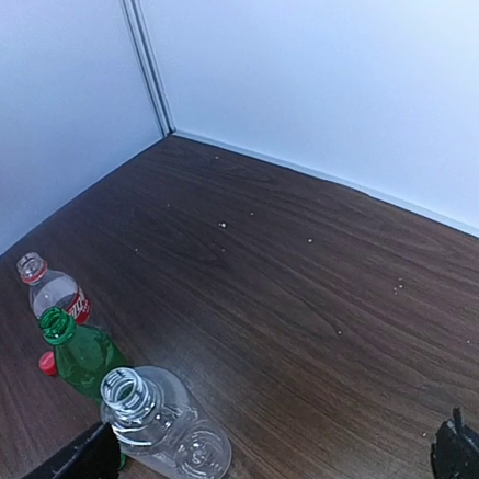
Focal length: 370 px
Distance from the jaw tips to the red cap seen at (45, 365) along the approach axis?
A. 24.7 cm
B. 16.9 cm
A. 24.7 cm
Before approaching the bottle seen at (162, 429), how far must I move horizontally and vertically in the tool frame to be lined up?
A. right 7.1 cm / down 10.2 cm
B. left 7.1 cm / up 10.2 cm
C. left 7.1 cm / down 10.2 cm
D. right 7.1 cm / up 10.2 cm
C. left 7.1 cm / down 10.2 cm
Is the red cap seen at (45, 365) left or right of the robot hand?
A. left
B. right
A. left
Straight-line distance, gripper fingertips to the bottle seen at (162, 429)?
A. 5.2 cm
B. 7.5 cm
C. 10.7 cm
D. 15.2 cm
D. 15.2 cm
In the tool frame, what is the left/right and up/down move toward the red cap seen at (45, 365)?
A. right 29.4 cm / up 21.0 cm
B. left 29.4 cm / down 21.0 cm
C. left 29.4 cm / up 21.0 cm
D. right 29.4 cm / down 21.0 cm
B. left 29.4 cm / down 21.0 cm
